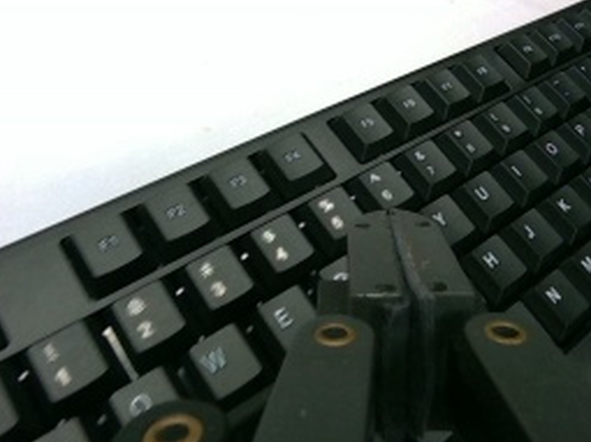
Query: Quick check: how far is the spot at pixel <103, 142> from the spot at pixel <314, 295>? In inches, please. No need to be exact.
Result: 4 inches
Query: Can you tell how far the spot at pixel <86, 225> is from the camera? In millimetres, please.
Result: 130 millimetres
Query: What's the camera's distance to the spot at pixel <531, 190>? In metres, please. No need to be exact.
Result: 0.16 metres
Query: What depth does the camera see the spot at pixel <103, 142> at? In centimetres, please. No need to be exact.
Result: 17 centimetres
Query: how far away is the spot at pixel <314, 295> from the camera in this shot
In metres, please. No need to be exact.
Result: 0.13 metres
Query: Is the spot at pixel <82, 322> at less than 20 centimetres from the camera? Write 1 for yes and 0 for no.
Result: 1
